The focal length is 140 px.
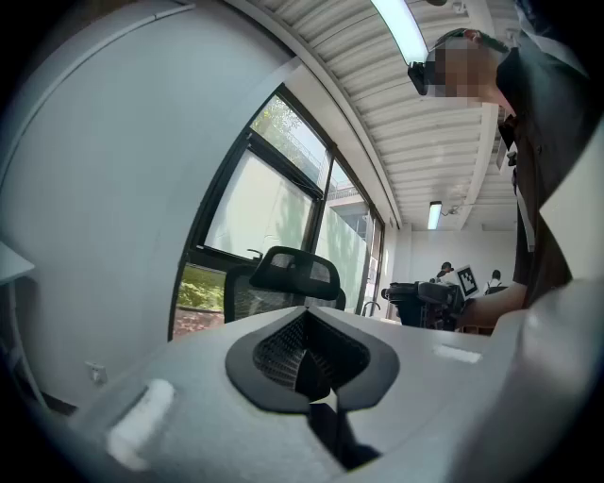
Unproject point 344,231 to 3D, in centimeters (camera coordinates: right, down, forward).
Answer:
(56.8, -8.3, 194.4)

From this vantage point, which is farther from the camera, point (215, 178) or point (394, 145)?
point (394, 145)

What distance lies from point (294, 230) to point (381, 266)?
2.57 meters

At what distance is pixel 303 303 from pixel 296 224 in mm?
832

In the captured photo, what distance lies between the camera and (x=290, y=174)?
3.718 ft

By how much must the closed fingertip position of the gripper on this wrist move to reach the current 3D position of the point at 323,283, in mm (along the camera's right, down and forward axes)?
(67, 128, 432)

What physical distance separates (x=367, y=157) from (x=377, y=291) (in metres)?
2.58

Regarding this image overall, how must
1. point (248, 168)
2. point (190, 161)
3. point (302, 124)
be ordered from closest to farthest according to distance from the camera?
point (190, 161), point (248, 168), point (302, 124)

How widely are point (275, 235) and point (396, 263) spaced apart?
334.8cm

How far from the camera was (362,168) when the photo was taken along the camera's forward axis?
1.94m

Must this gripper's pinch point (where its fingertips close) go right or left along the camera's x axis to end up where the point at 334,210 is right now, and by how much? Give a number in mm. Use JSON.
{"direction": "right", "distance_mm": 372}

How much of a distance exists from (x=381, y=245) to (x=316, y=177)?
2420 millimetres

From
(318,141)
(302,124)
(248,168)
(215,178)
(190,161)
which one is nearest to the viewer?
(190,161)

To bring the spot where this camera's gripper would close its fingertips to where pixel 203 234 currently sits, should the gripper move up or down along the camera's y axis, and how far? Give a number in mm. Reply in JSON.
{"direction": "up", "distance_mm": 70}

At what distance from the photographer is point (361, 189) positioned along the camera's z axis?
2267 mm

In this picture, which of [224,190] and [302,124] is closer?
[224,190]

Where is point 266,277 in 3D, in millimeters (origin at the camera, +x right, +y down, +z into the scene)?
(-131, 141, 477)

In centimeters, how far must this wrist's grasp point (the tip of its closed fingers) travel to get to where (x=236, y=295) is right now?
44.4

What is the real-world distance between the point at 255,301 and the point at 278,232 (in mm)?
707

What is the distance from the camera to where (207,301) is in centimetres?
67.1

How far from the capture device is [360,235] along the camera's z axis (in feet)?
7.66

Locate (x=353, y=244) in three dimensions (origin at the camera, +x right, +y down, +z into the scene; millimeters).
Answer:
(766, 114, 2149)

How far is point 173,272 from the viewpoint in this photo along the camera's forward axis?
1.211 feet

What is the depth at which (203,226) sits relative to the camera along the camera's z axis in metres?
0.66

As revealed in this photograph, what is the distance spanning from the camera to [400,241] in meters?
3.28

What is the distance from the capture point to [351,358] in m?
0.06

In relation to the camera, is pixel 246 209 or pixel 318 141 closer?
pixel 246 209
